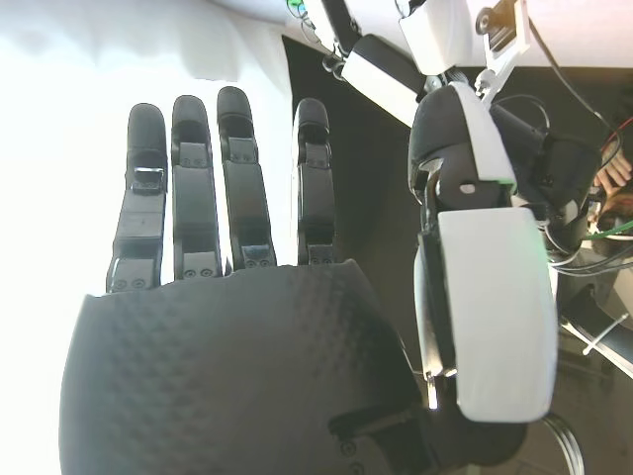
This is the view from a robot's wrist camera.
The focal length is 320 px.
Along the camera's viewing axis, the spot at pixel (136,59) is 0.379 m out.
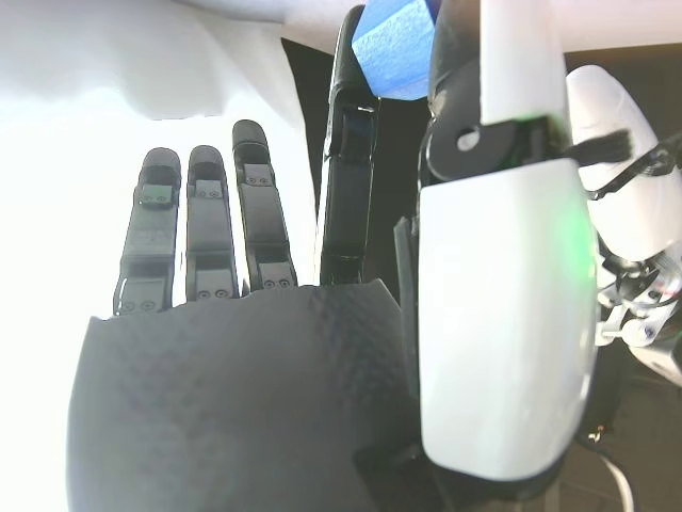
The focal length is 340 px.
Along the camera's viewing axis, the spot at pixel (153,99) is 0.301 m out.
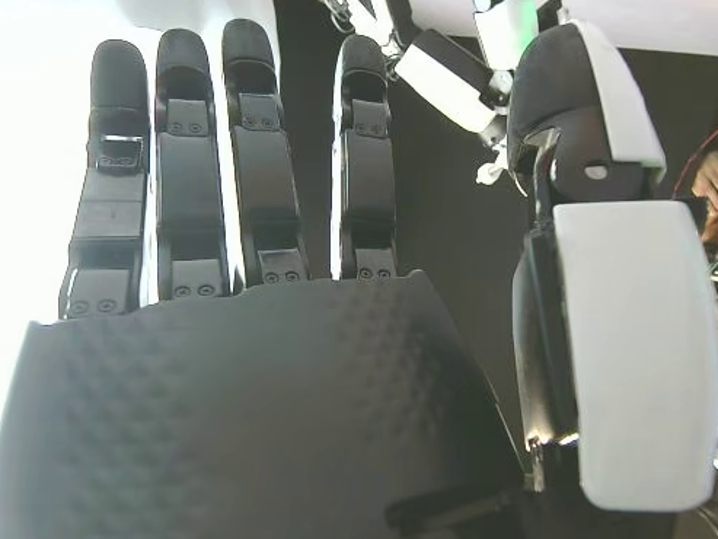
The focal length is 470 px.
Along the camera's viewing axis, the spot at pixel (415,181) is 0.855 m out.
